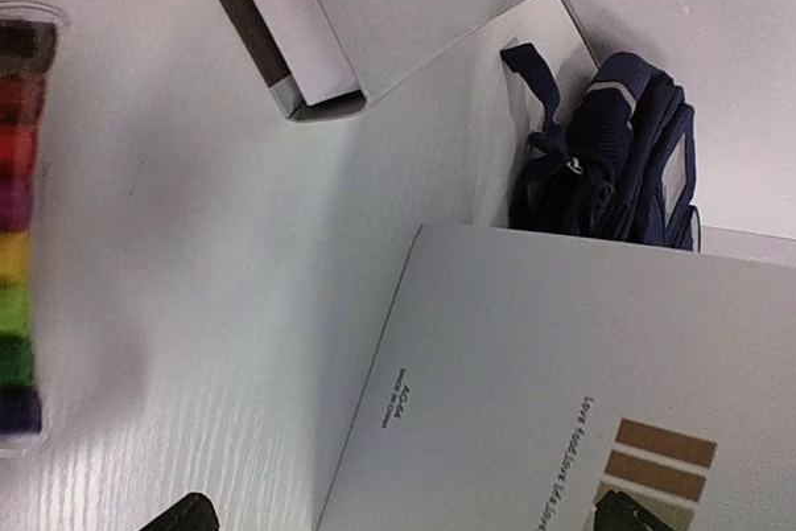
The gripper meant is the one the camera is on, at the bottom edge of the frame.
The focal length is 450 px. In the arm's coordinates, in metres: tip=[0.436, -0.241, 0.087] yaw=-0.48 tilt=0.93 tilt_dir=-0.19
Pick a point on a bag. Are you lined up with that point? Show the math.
Bag: at (611, 176)
Going straight down, the gripper lands at: (232, 418)
Gap right in the picture ≈ 0.224 m
Gap up in the picture ≈ 0.086 m
Picture right, in the arm's axes = (cos(yaw), sin(yaw)) = (cos(-0.48), sin(-0.48)) = (0.887, -0.462)
Picture up, in the arm's axes = (-sin(yaw), cos(yaw)) = (0.462, 0.887)
Move = gap right × picture right + gap up × picture up = 0.224 × (0.887, -0.462) + 0.086 × (0.462, 0.887) = (0.238, -0.027) m
Target = tip + move = (0.436, -0.241) + (0.238, -0.027) = (0.674, -0.268) m
Length of the move = √(0.238² + (-0.027)²) = 0.240 m
Lined up (within 0.02 m)? 0.240 ≥ 0.02, so no
